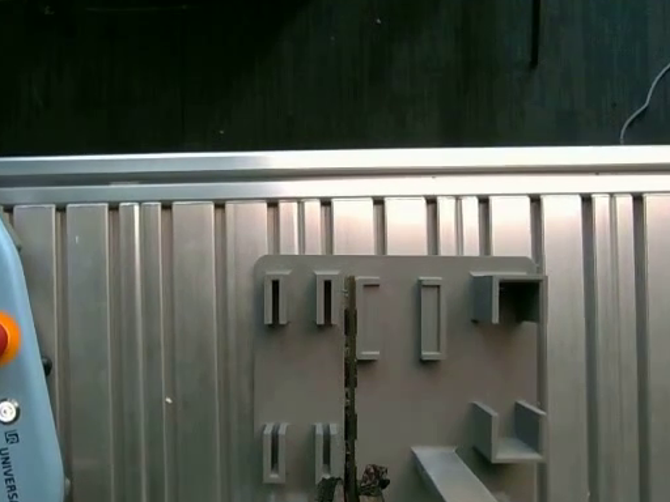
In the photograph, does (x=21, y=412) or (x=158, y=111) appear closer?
(x=21, y=412)

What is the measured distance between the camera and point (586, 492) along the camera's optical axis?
385 millimetres

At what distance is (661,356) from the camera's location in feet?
1.297

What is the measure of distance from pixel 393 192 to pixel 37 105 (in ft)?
3.697

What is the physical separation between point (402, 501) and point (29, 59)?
1.289 meters

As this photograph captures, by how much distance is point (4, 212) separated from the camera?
37.6 centimetres

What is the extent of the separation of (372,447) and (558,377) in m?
0.150

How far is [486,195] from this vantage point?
1.305ft

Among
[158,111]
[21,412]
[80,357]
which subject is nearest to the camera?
[21,412]

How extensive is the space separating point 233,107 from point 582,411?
40.66 inches

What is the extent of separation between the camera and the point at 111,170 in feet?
1.249

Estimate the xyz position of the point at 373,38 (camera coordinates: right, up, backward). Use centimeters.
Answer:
(8.9, 49.8, -125.2)

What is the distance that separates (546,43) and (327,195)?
1.125 metres

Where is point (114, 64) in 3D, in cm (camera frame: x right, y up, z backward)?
(-51.3, 43.3, -120.8)

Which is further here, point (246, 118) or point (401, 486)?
point (246, 118)

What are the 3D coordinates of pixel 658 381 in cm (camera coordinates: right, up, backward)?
(24.5, -9.9, -39.3)

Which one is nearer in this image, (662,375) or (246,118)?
(662,375)

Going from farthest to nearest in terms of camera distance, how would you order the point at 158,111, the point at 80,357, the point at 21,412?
the point at 158,111 → the point at 80,357 → the point at 21,412

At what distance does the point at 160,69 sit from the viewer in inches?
47.73

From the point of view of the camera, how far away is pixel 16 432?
32.8 cm

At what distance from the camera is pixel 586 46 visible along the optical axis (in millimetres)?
1293

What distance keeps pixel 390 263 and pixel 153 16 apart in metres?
1.109

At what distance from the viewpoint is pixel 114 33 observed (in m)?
1.213
